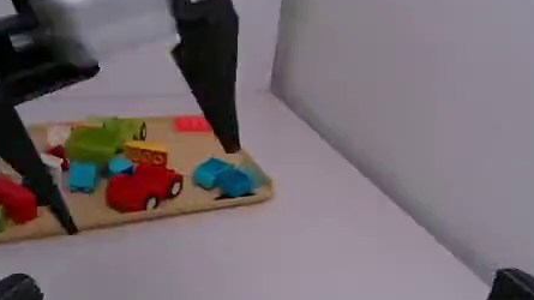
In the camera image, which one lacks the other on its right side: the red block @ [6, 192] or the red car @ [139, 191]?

the red car

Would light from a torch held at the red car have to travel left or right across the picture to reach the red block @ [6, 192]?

left

